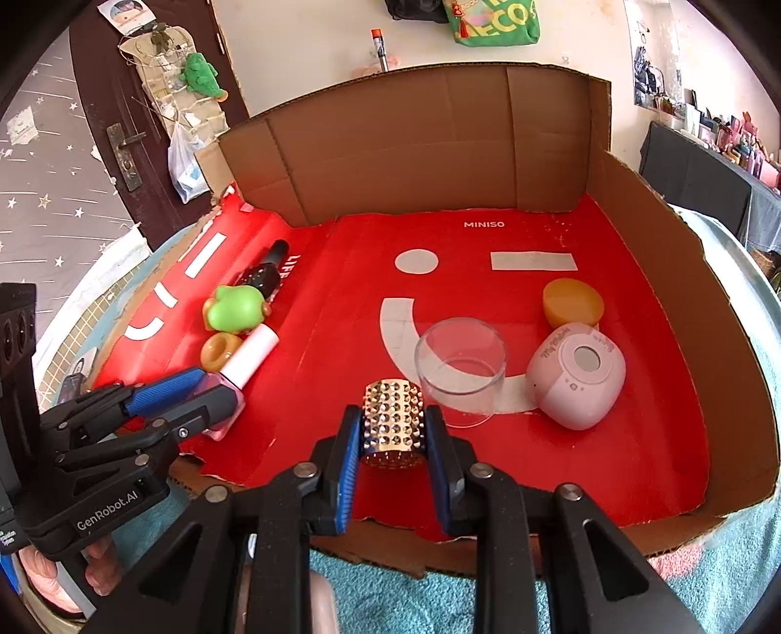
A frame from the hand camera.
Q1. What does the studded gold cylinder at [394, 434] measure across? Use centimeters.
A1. Around 2.2 cm

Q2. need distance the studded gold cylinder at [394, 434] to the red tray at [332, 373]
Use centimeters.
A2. Around 7.2 cm

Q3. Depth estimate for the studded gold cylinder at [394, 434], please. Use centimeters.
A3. Around 10.3 cm

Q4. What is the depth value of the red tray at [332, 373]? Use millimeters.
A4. Around 164 mm

